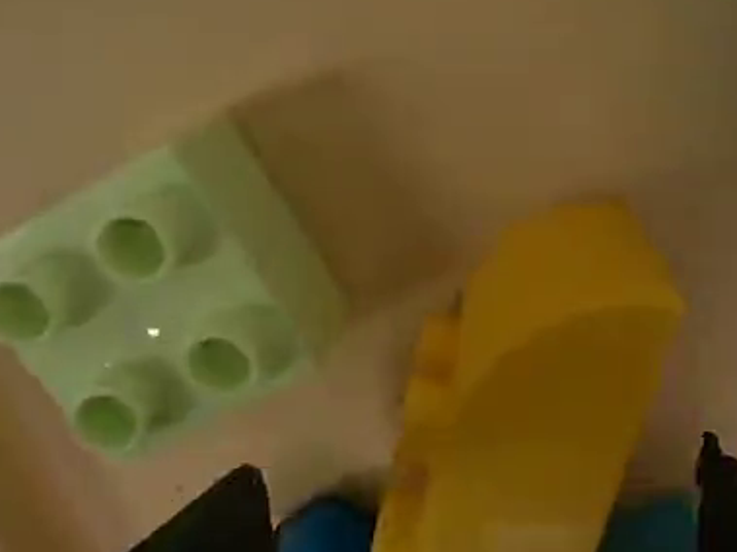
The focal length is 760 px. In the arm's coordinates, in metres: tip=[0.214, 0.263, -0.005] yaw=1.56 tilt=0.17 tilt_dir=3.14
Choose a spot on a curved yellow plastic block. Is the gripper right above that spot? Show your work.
Curved yellow plastic block: at (555, 416)
Going straight down, the gripper lands at: (487, 502)
Gap right in the picture: about 0.008 m
Gap up in the picture: about 0.017 m
Picture right, in the arm's axes = (cos(yaw), sin(yaw)) = (cos(1.56), sin(1.56)) = (0.011, 1.000)
Picture up, in the arm's axes = (-sin(yaw), cos(yaw)) = (-1.000, 0.011)
Move = gap right * picture right + gap up * picture up = 0.008 * (0.011, 1.000) + 0.017 * (-1.000, 0.011) = (-0.017, 0.008) m
New position = tip + move = (0.214, 0.263) + (-0.017, 0.008) = (0.197, 0.271) m
Distance to move = sqrt((-0.017)^2 + 0.008^2) = 0.019 m
Lined up (within 0.02 m)? 0.019 < 0.02, so yes
